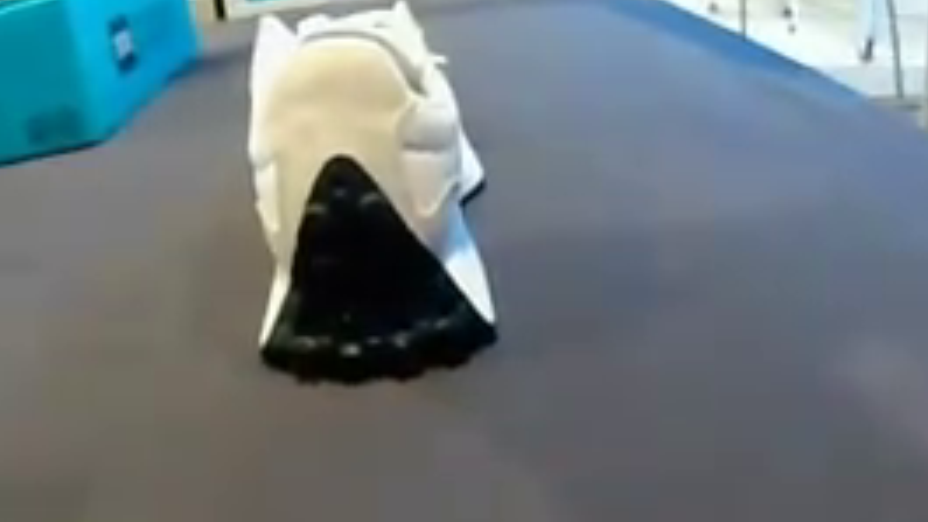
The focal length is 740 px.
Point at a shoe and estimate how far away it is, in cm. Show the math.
Pixel: (358, 148)
Edges: (352, 15), (380, 375)
Size in the image = sqrt((380 - 352)**2 + (375 - 15)**2) = 361 px
Physical size ~ 13.2 cm
Distance from the camera = focal length * physical size / size in the image = 740 * 13.2 / 361 = 27.1 cm
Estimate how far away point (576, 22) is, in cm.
82.5
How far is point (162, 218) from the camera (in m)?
0.435
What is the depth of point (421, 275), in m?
0.266
